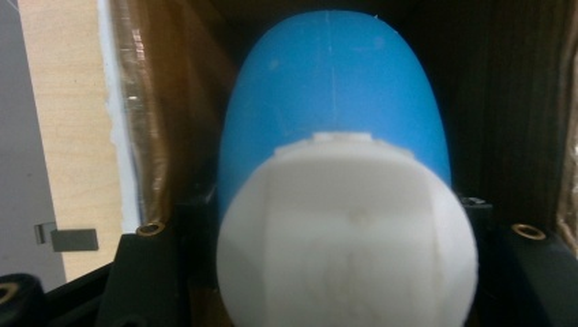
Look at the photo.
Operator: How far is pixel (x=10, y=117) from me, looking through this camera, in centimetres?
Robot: I'd say 100.4 cm.
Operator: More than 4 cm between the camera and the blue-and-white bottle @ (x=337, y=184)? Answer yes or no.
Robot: Yes
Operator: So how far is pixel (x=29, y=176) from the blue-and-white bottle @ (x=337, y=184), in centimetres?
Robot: Around 133.6 cm.
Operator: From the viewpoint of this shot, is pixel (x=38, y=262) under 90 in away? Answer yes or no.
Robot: Yes
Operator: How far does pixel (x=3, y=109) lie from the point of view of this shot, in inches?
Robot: Approximately 39.5 in.
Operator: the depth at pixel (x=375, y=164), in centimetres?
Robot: Estimated at 6.3 cm.
